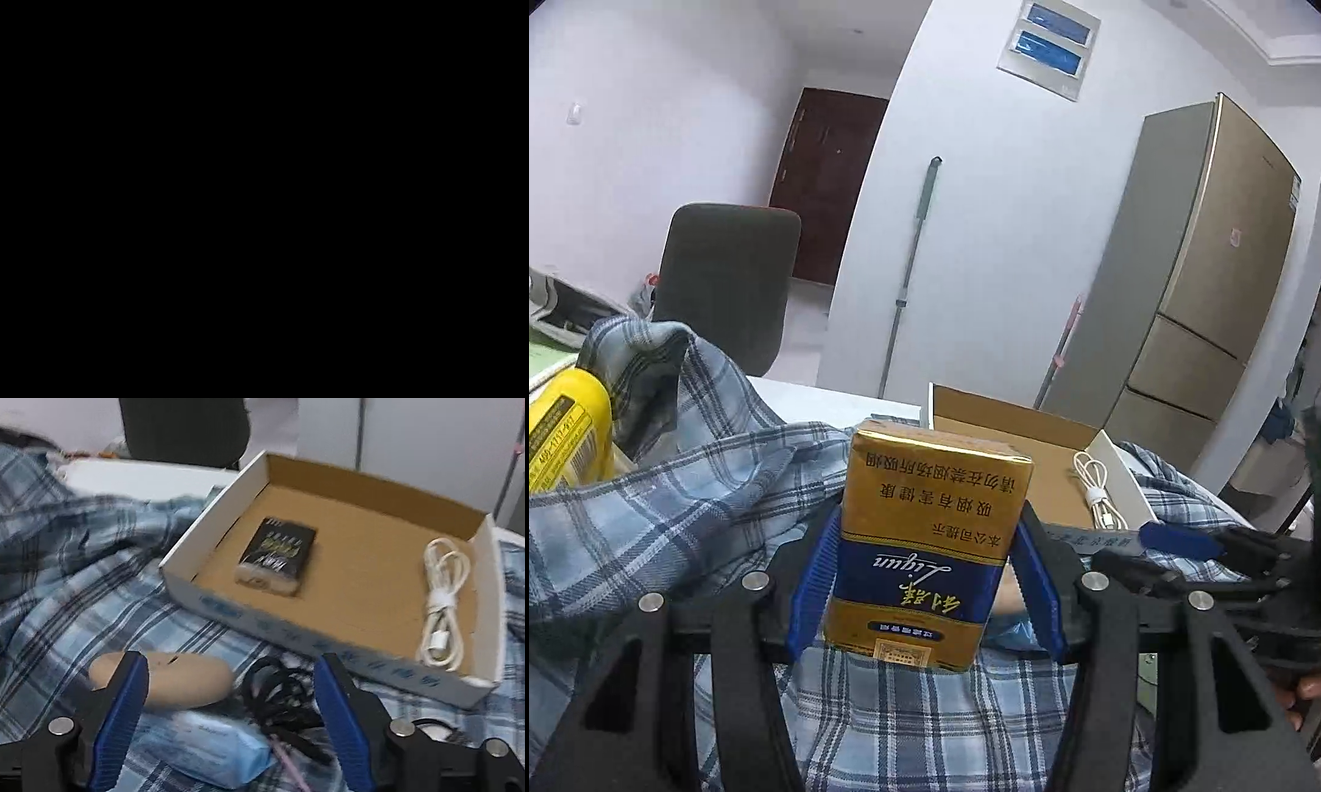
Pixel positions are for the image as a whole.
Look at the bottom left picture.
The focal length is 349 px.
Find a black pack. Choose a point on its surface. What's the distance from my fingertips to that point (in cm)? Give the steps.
Where the fingertips would meet: at (230, 665), depth ≈ 12.9 cm
Black pack: at (277, 551), depth ≈ 26.9 cm
Ahead = object depth - fingertip depth = 26.9 - 12.9 = 14.0 cm
Right of the fingertips ≈ 3.8 cm
Down from the fingertips ≈ -5.0 cm
Distance = √(ahead² + right² + down²) = √(14.0² + 3.8² + (-5.0)²) = 15.3 cm
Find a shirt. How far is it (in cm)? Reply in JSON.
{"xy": [58, 576], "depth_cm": 27.0}
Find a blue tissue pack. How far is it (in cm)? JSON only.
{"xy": [205, 746], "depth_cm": 15.5}
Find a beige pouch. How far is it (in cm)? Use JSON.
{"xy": [182, 678], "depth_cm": 15.8}
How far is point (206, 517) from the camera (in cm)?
27.6
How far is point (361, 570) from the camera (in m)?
0.274
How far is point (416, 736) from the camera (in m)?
0.069
